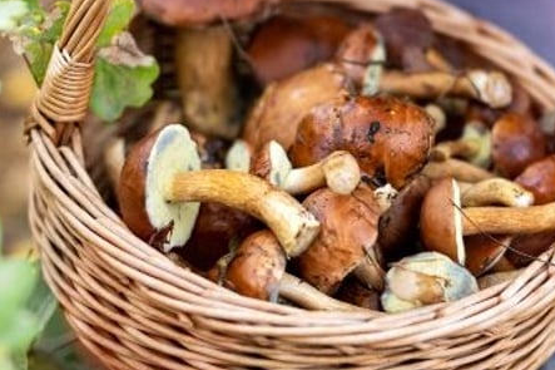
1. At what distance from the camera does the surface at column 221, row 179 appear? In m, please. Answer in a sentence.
The distance from the camera to the surface at column 221, row 179 is 0.861 metres.
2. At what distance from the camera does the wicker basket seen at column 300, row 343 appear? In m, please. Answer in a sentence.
The distance from the camera to the wicker basket seen at column 300, row 343 is 0.800 metres.
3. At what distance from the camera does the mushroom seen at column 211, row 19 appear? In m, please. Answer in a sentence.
The distance from the camera to the mushroom seen at column 211, row 19 is 0.954 metres.
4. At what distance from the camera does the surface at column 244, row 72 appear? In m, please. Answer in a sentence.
The distance from the camera to the surface at column 244, row 72 is 1.015 metres.
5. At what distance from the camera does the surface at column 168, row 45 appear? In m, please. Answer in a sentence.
The distance from the camera to the surface at column 168, row 45 is 1.021 metres.
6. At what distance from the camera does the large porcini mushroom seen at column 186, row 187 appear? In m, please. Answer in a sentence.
The distance from the camera to the large porcini mushroom seen at column 186, row 187 is 0.865 metres.
